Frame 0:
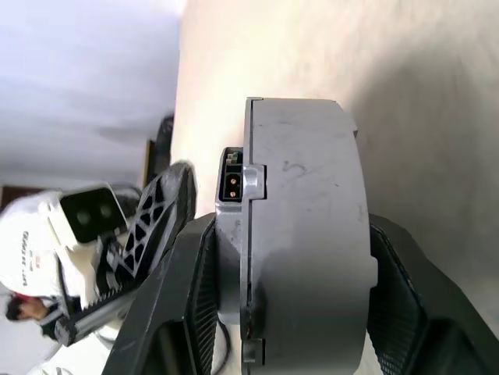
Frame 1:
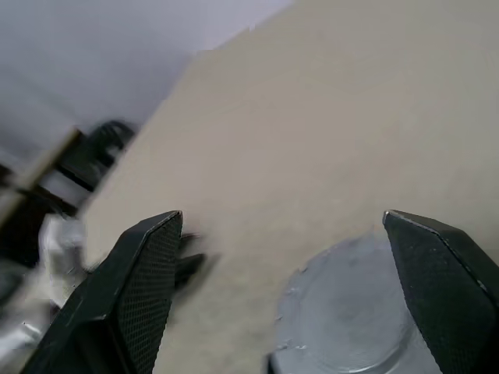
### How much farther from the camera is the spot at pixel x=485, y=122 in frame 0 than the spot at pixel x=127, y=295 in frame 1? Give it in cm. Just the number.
3.0

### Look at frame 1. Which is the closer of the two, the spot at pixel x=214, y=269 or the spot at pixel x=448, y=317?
spot at pixel x=448, y=317

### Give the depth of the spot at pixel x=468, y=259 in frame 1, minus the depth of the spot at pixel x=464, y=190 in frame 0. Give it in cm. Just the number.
-2.8

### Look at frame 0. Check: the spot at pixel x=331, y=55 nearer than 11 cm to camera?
no

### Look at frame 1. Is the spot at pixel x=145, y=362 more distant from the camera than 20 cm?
no

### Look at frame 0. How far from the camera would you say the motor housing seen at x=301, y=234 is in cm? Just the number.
6.6

